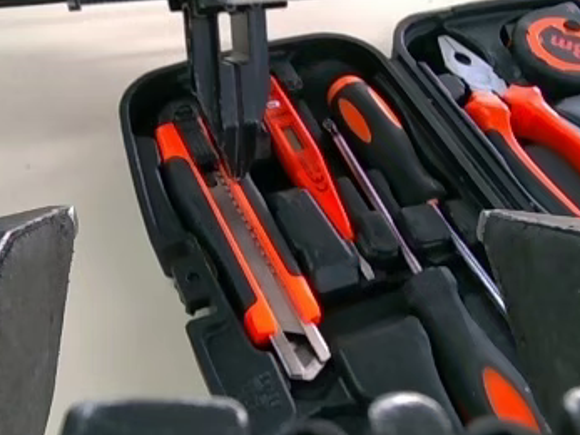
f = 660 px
Need depth of the screwdriver handle at <371, 124> from the camera. Measure in metres.
0.305 m.
Grasp planning: width of the screwdriver handle at <371, 124>? Measure in metres.
0.023 m.
